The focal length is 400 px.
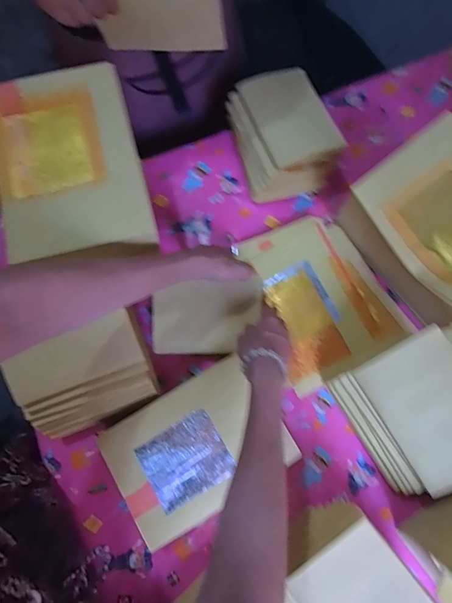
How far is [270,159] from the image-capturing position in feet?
1.902

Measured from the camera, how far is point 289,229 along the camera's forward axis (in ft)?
2.048

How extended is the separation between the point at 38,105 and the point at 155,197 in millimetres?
226

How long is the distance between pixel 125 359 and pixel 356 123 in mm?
555

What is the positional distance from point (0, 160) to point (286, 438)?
1.624ft

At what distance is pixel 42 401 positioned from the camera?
1.631 feet

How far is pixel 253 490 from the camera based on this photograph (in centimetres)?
35.3

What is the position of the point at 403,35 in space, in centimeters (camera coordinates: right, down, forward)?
(46.6, -70.0, 103.8)

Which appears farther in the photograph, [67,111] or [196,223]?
[196,223]

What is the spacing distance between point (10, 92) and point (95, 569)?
55.1cm

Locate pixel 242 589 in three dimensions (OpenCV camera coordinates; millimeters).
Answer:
(12, 211, 289)

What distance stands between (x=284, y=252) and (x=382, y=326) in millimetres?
189

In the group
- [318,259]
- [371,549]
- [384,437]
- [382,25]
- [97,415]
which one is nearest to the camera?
[371,549]

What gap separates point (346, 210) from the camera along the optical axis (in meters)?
0.597

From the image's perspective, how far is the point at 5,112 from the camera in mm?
471

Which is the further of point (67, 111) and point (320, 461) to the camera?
point (320, 461)

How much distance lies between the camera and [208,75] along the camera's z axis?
74.4 cm

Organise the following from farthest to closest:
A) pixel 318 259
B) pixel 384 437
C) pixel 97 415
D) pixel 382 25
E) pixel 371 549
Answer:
pixel 382 25 > pixel 318 259 > pixel 97 415 > pixel 384 437 > pixel 371 549

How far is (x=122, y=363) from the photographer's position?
0.507m

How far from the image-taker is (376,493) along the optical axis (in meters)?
0.566

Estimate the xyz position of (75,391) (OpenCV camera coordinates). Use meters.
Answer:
(-0.192, 0.116, 0.506)

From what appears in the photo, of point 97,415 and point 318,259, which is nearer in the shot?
point 97,415

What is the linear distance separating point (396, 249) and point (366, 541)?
33.9cm
